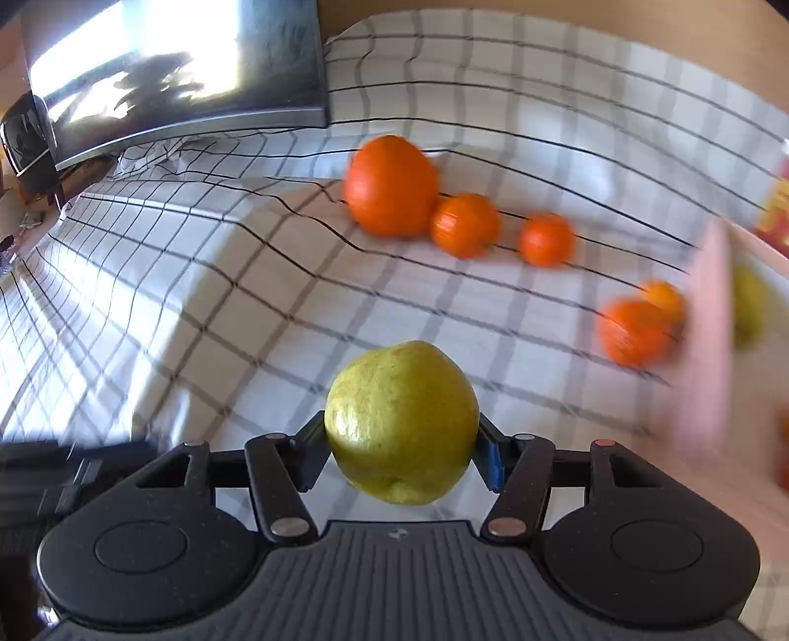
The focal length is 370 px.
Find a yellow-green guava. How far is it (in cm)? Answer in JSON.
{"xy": [402, 419], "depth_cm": 10.3}
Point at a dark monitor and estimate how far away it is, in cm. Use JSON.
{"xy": [173, 74], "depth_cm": 25.2}
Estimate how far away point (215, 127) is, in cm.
27.8
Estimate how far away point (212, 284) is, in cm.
23.3
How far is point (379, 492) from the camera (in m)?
0.11
